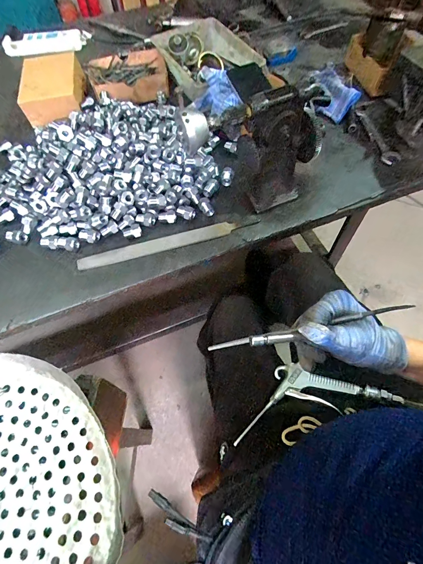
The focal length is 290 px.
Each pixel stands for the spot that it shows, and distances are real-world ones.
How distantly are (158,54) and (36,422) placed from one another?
804 mm

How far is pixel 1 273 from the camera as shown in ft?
1.566

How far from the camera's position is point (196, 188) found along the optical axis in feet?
1.708

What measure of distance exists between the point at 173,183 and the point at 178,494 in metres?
0.815

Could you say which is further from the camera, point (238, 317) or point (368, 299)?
point (368, 299)

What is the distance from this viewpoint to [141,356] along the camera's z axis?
3.197 ft

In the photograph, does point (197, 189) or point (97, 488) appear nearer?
point (97, 488)

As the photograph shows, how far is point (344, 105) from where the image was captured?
2.031 feet

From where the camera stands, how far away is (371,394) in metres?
0.433

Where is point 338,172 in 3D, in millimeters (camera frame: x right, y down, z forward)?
(250, -215, 578)

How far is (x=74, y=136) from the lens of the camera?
19.27 inches

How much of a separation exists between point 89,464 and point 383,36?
3.346 ft

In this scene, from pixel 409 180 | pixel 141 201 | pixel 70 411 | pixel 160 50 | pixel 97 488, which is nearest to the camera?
pixel 97 488

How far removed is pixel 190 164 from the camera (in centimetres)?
51.2

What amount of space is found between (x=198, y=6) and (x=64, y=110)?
0.673 m

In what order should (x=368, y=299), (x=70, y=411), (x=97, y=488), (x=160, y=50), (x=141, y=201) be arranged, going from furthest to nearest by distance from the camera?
1. (x=368, y=299)
2. (x=160, y=50)
3. (x=141, y=201)
4. (x=70, y=411)
5. (x=97, y=488)

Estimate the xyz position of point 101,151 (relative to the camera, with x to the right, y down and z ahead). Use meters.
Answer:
(-0.183, -0.217, 0.490)

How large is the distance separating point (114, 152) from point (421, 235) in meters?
1.493

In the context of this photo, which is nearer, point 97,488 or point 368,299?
point 97,488

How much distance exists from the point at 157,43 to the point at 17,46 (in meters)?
0.422

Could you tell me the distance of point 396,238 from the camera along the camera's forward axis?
57.86 inches

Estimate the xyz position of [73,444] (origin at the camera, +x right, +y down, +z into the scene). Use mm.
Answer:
(-185, 218, 394)

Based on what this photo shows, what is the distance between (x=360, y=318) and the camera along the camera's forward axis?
0.946 ft
